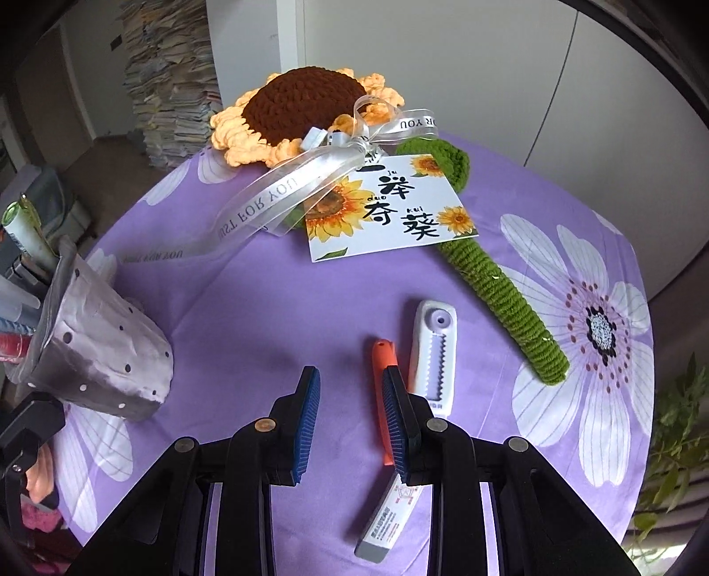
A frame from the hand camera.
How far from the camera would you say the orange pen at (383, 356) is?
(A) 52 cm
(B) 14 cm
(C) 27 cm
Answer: B
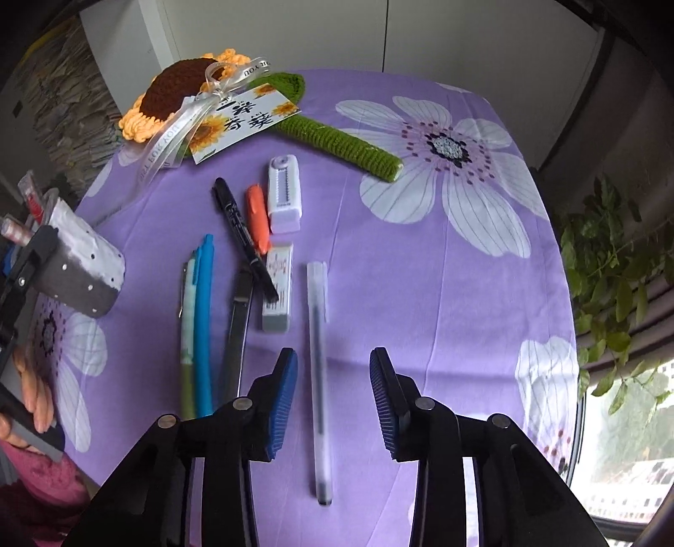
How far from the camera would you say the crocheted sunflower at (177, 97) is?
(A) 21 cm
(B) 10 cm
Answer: A
